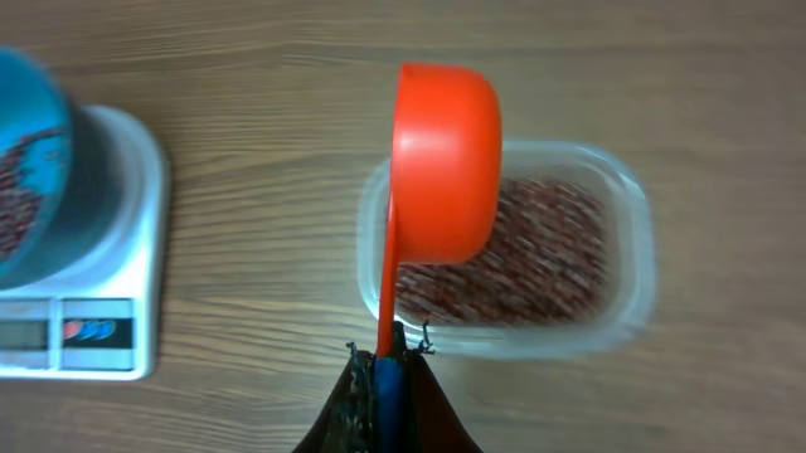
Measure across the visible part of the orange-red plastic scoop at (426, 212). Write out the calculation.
Actual span: about 2.9 cm
Endpoints: (389, 209), (494, 218)
Span in the image = sqrt((494 - 389)^2 + (218 - 209)^2) = 105 px
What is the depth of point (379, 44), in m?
0.342
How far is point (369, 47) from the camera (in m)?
0.343
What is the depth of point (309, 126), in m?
0.339
